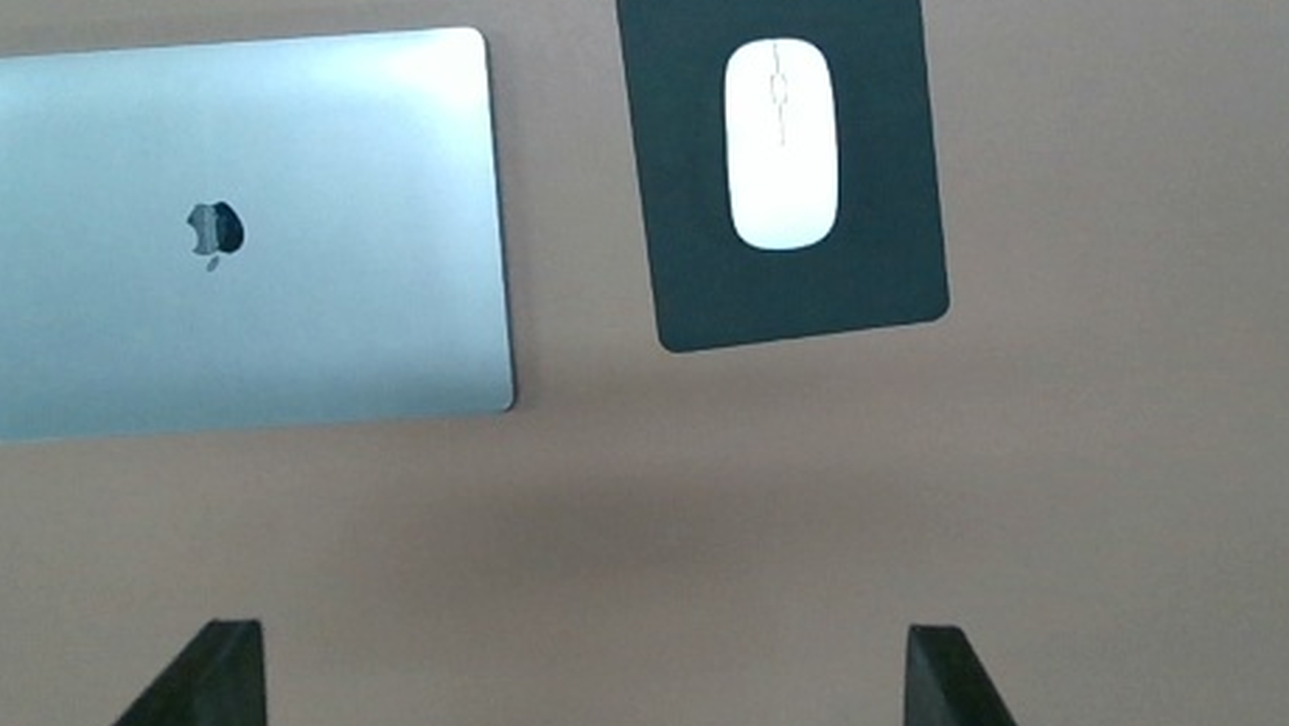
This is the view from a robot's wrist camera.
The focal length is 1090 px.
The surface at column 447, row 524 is 0 mm above the table.
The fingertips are 443 mm off the table.
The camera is 598 mm above the table.
